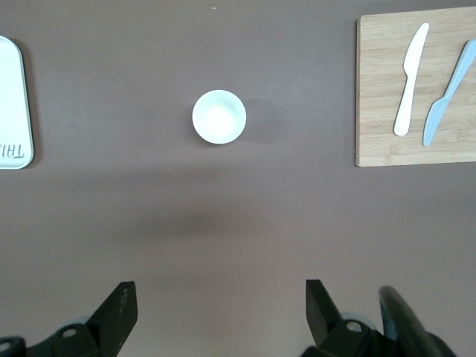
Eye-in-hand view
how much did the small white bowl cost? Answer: i can't tell its price from the photo.
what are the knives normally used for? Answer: they're normally used for cutting or spreading food.
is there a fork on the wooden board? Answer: no, there isn't
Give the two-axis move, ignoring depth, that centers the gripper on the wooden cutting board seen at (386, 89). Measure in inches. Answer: Right by 9.9 in, then up by 6.7 in.
